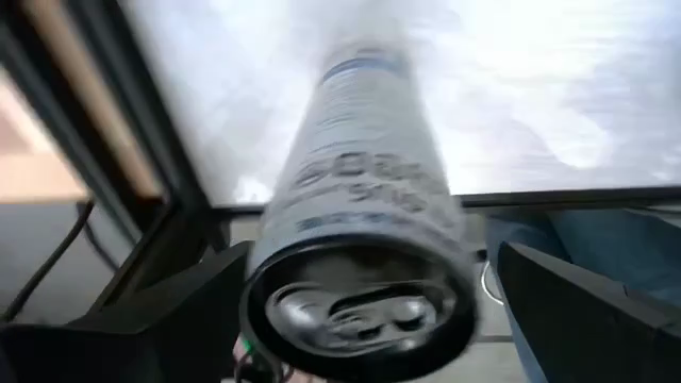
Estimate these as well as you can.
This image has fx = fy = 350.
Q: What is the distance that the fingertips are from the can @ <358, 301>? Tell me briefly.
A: About 1.3 in.
